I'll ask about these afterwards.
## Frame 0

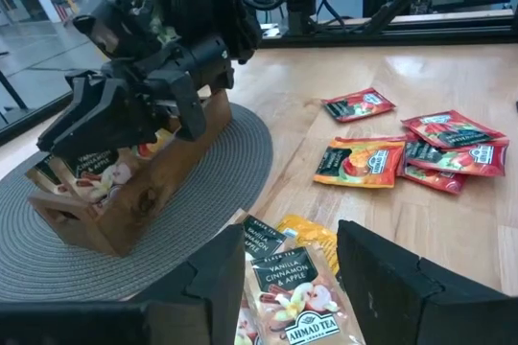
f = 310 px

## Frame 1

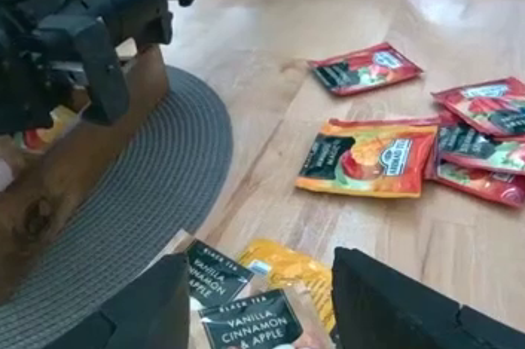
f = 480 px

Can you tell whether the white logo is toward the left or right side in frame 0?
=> right
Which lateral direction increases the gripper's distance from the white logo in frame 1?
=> left
